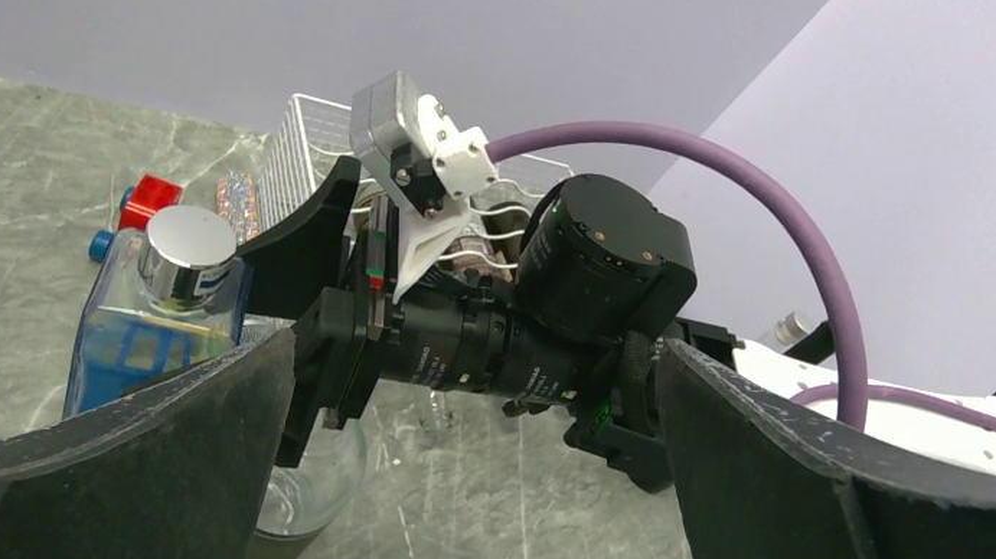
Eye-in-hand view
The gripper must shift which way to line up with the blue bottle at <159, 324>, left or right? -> Left.
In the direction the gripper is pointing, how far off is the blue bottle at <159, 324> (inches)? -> 2 in.
